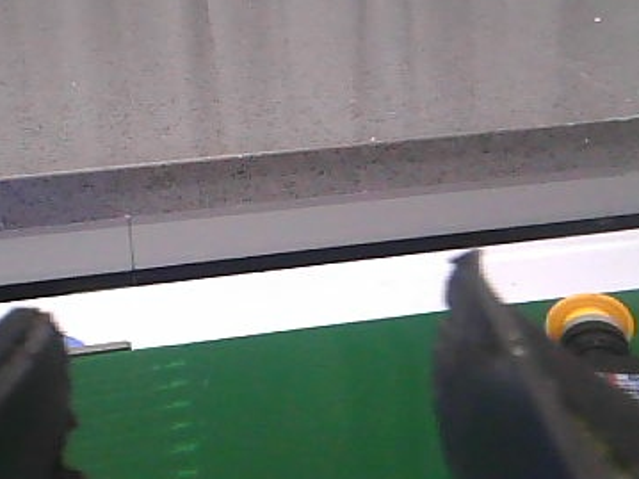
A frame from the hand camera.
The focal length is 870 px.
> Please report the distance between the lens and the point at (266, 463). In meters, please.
approximately 0.379 m
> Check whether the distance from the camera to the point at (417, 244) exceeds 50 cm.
yes
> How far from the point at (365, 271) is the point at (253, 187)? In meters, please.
approximately 0.105 m
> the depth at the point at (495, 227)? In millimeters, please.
approximately 684 mm
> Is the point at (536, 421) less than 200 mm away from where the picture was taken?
yes
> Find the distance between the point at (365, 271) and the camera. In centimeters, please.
approximately 64.8 cm
